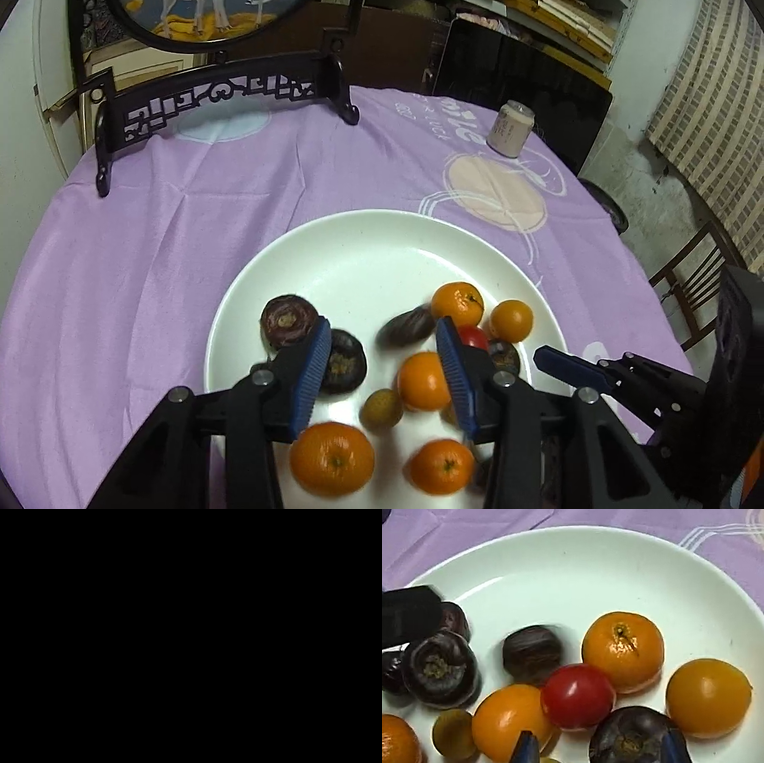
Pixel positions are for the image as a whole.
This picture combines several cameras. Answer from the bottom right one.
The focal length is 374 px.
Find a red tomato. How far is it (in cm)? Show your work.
Position in the image: (578, 696)
Opposite edges: (551, 722), (601, 672)
Size in the image = √((601 - 551)² + (722 - 672)²) = 71 px
Real size ≈ 3.0 cm
Depth = focal length × real size / size in the image = 374 × 3.0 / 71 = 15.8 cm
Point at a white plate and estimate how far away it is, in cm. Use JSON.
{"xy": [609, 559], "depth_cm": 23.4}
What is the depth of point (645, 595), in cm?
22.3
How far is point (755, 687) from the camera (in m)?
0.16
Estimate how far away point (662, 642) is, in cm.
17.5
